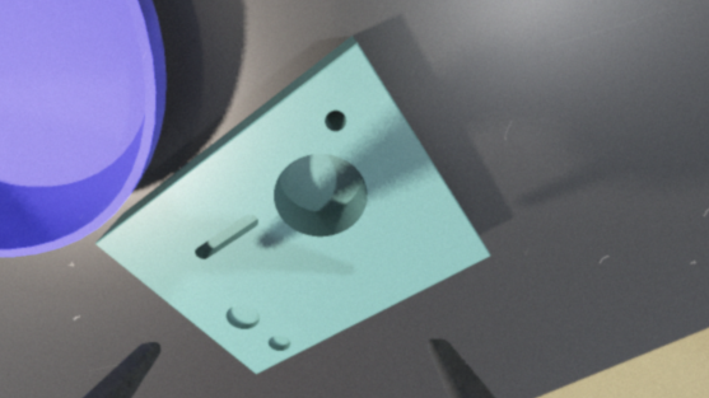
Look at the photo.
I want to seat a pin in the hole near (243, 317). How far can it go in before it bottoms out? Approximately 0.003 meters.
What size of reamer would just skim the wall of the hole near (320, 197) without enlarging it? Approximately 0.035 meters.
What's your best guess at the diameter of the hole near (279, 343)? Approximately 0.011 meters.
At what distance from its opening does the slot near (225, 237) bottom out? Approximately 0.006 meters.
